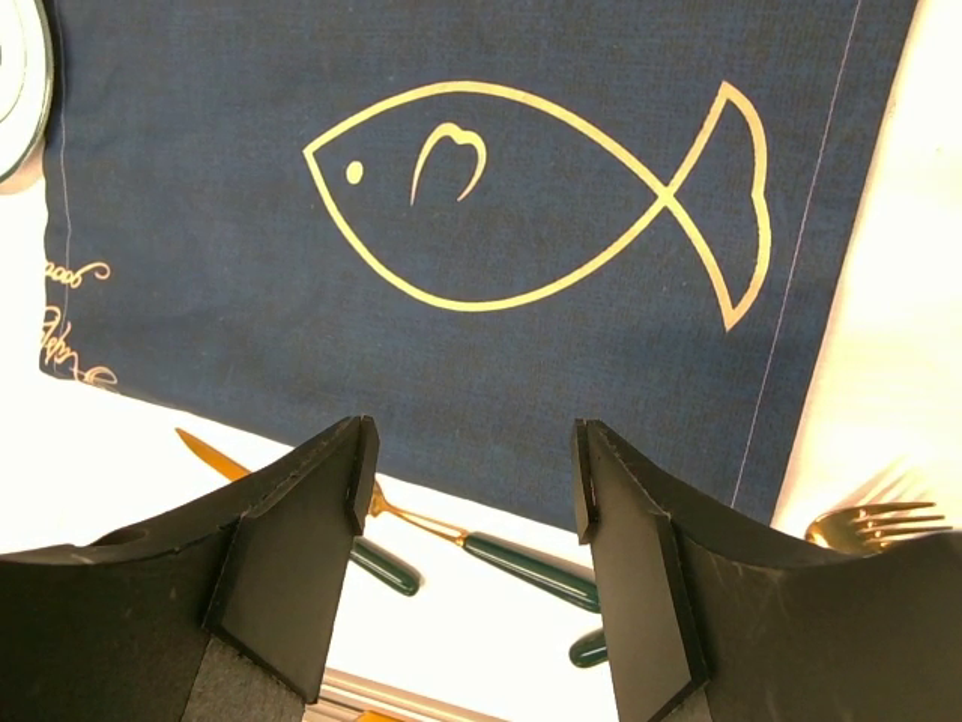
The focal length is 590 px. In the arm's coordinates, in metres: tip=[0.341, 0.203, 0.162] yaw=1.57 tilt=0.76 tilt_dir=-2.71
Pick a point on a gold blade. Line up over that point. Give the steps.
Gold blade: pixel (212, 458)
Going straight down, the gripper lands at: (595, 342)
Offset right in the picture ≈ -0.252 m
Offset up in the picture ≈ -0.093 m
Picture right, in the arm's axes = (cos(yaw), sin(yaw)) = (cos(1.57), sin(1.57)) = (0.001, 1.000)
Picture up, in the arm's axes = (-sin(yaw), cos(yaw)) = (-1.000, 0.001)
Move = offset right × picture right + offset up × picture up = -0.252 × (0.001, 1.000) + (-0.093) × (-1.000, 0.001) = (0.093, -0.252) m
Goal = tip + move = (0.341, 0.203) + (0.093, -0.252) = (0.434, -0.049) m
Length of the move = √(0.093² + (-0.252)²) = 0.269 m
Lined up before the move (within 0.02 m)? 0.269 ≥ 0.02, so no
